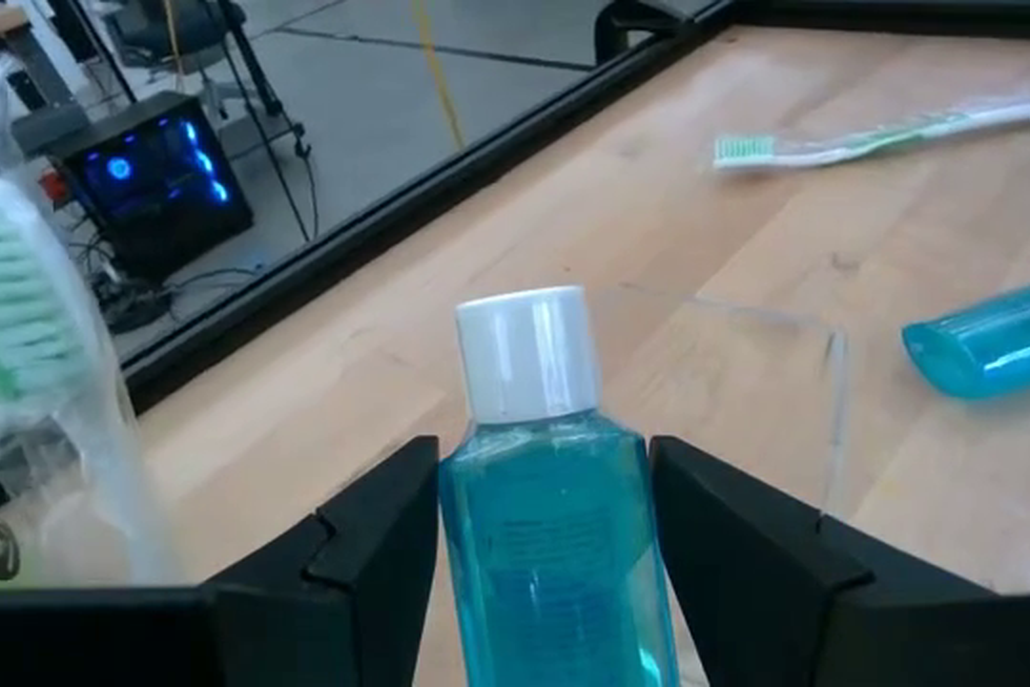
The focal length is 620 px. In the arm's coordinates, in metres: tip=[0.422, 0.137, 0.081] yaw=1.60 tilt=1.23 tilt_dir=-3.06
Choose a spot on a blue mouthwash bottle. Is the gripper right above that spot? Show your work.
Blue mouthwash bottle: at (536, 516)
Spot straight below the gripper: (542, 457)
Gap right in the picture ≈ 0.000 m
Gap up in the picture ≈ -0.017 m
Picture right, in the arm's axes = (cos(yaw), sin(yaw)) = (cos(1.60), sin(1.60)) = (-0.029, 1.000)
Picture up, in the arm's axes = (-sin(yaw), cos(yaw)) = (-1.000, -0.029)
Move = gap right × picture right + gap up × picture up = 0.000 × (-0.029, 1.000) + (-0.017) × (-1.000, -0.029) = (0.017, 0.000) m
Target = tip + move = (0.422, 0.137) + (0.017, 0.000) = (0.439, 0.137) m
Distance to move = √(0.017² + 0.000²) = 0.017 m
Lined up (within 0.02 m)? 0.017 < 0.02, so yes
